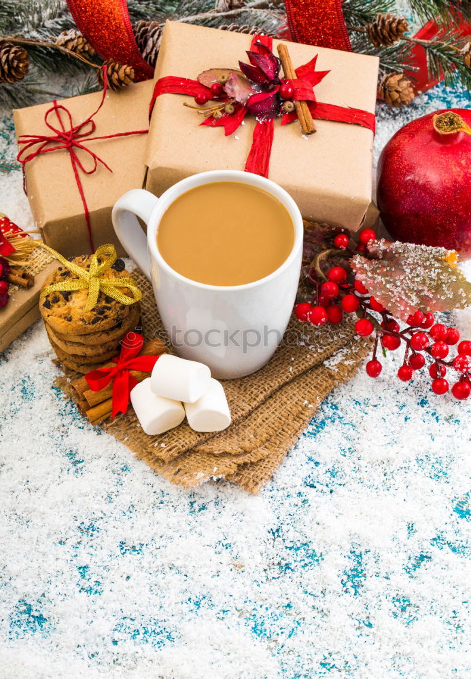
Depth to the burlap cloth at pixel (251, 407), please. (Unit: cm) 57.7 cm
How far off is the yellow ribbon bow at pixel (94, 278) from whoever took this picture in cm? 55.2 cm
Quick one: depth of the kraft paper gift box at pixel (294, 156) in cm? 58.6 cm
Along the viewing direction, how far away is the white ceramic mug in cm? 52.8 cm
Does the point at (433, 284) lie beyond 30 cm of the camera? yes
